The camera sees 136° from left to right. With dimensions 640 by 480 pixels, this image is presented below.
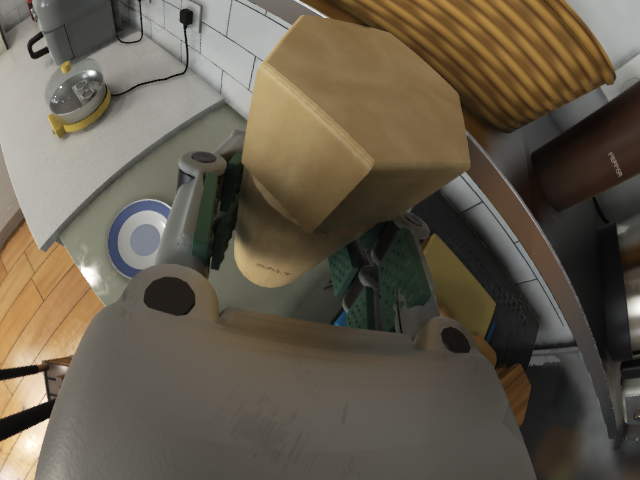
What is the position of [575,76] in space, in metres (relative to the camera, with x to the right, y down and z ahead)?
(0.120, -0.077, 0.068)

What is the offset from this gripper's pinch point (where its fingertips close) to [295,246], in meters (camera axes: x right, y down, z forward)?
(0.004, 0.018, -0.039)

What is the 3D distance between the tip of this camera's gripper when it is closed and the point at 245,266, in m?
0.05

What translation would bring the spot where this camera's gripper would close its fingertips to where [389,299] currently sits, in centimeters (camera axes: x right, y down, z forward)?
(3.4, 3.4, -4.8)

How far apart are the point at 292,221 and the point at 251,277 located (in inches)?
4.05

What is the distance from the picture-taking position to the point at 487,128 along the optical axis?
13.4 cm

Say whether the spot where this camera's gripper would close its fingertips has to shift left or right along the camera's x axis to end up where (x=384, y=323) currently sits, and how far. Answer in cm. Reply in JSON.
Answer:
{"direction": "right", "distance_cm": 3.1}

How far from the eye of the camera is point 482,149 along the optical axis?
12.3cm

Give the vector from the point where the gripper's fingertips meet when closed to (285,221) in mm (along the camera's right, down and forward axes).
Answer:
(3, 11, -54)

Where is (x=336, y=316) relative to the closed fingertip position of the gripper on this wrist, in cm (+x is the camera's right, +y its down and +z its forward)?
(3.2, 10.8, 18.7)

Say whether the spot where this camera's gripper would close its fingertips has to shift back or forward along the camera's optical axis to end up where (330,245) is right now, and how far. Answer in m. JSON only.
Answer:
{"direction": "back", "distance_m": 0.041}

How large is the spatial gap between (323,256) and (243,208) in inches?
1.39

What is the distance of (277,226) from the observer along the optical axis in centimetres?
8.0

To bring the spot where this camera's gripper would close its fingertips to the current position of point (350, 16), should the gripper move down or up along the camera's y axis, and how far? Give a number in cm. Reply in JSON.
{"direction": "up", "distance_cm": 12.2}

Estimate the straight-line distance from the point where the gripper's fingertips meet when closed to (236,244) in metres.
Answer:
0.04

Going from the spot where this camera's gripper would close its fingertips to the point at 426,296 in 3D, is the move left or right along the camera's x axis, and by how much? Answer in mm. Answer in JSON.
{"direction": "right", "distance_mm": 39}

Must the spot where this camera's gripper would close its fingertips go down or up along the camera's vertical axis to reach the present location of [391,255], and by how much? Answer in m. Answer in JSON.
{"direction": "down", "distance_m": 0.021}

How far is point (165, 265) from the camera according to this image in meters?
0.04

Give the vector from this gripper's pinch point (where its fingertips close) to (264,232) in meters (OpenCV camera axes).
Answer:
(-0.007, 0.013, -0.037)

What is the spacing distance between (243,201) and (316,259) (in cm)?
3.6
